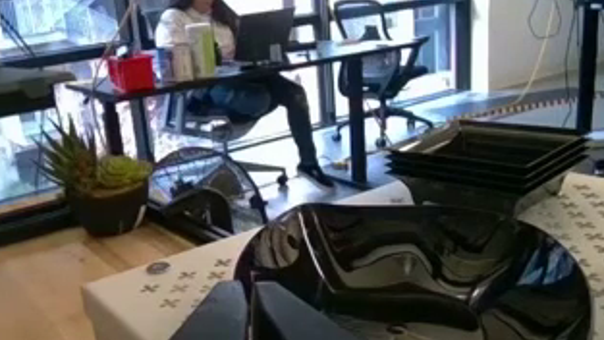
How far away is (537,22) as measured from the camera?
5.06m

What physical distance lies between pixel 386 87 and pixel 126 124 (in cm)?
154.8

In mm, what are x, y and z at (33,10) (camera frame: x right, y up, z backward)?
(-1519, 909, -3385)

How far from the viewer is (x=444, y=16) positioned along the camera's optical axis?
4968 mm

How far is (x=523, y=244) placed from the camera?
185 mm

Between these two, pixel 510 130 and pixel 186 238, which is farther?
pixel 186 238

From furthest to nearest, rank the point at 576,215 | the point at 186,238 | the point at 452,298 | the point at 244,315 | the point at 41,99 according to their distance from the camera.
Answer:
the point at 41,99 → the point at 186,238 → the point at 576,215 → the point at 452,298 → the point at 244,315

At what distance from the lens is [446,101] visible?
490.0 centimetres

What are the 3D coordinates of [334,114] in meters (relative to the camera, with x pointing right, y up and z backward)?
(0.198, 0.364, -4.299)

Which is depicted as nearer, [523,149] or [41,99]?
[523,149]

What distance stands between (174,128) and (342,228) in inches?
131.70

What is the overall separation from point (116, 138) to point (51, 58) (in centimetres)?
109.1

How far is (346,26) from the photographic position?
4201 millimetres

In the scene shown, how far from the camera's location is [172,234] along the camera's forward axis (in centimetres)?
70.9

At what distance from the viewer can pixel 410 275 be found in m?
0.19

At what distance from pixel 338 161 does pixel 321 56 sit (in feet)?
3.54

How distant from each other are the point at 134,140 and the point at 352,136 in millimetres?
1238

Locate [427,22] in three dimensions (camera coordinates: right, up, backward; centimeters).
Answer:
(89.5, 108.7, -489.8)

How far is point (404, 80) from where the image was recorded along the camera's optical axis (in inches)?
152.67

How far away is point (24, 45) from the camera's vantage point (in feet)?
10.71

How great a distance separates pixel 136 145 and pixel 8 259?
9.400 ft

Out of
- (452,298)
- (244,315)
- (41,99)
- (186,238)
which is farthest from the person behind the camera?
(41,99)

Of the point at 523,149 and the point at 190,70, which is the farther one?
the point at 190,70
